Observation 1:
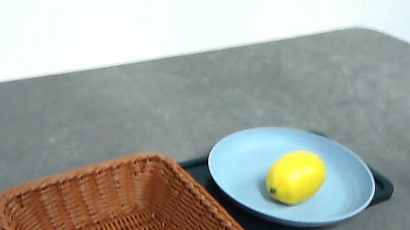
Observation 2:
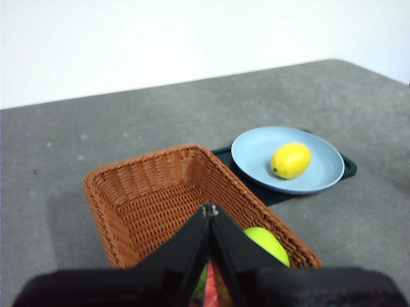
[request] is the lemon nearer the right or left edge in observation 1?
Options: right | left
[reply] right
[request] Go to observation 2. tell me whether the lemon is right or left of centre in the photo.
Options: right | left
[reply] right
